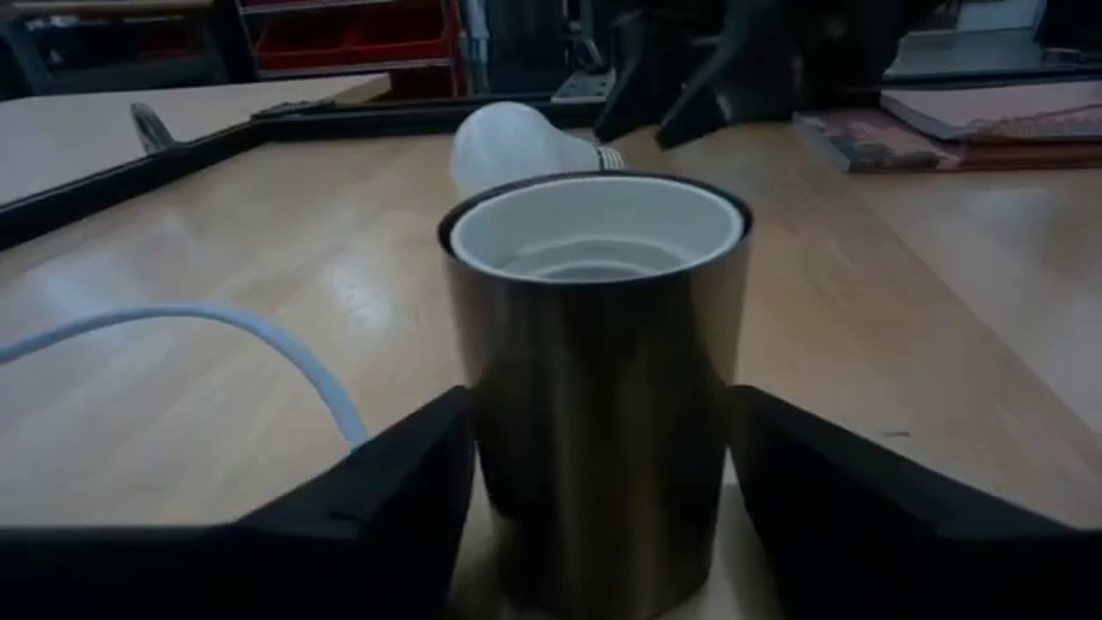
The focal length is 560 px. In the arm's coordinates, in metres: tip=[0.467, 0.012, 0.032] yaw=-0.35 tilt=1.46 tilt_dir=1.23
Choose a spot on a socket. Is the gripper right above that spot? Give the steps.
Socket: at (598, 369)
Going straight down, the gripper lands at: (607, 411)
Error right in the image ≈ -0.003 m
Error up in the image ≈ -0.024 m (measured parallel to the ground, though from here the point appears above the landing spot)
Image right, in the arm's axes = (cos(yaw), sin(yaw)) = (cos(-0.35), sin(-0.35)) = (0.939, -0.343)
Image up, in the arm's axes = (-sin(yaw), cos(yaw)) = (0.343, 0.939)
Move = error right × image right + error up × image up = -0.003 × (0.939, -0.343) + (-0.024) × (0.343, 0.939) = (-0.011, -0.022) m
Target = tip + move = (0.467, 0.012) + (-0.011, -0.022) = (0.456, -0.010) m
Distance to move = √((-0.011)² + (-0.022)²) = 0.025 m
Lined up (within 0.02 m)? 0.025 ≥ 0.02, so no
